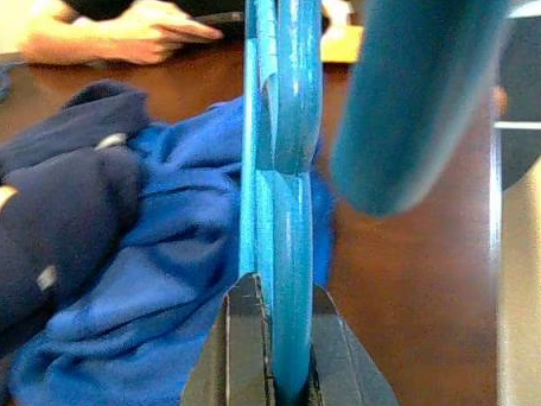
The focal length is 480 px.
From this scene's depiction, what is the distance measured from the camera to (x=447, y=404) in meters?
0.185

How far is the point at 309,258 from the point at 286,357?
1.5cm

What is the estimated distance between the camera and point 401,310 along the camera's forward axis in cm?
22.6

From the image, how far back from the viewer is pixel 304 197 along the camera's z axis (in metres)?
0.072

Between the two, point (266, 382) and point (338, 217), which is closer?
point (266, 382)

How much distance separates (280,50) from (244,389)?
0.050m

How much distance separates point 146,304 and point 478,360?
0.141 m

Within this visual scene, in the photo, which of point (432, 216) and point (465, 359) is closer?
point (465, 359)

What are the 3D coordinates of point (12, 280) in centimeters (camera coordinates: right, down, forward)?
(-12.2, 3.7, 21.8)

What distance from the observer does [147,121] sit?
36.8cm

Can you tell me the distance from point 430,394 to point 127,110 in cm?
28.0

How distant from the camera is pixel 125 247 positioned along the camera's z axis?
0.832 ft

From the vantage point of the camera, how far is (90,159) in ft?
0.848

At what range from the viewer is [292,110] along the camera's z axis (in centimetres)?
7.1

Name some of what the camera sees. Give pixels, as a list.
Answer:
- blue hanger [277, 217]

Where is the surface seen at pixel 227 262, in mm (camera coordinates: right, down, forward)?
(-21, 29, 231)

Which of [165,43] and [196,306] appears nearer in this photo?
[196,306]

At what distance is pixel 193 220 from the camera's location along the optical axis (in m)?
0.241
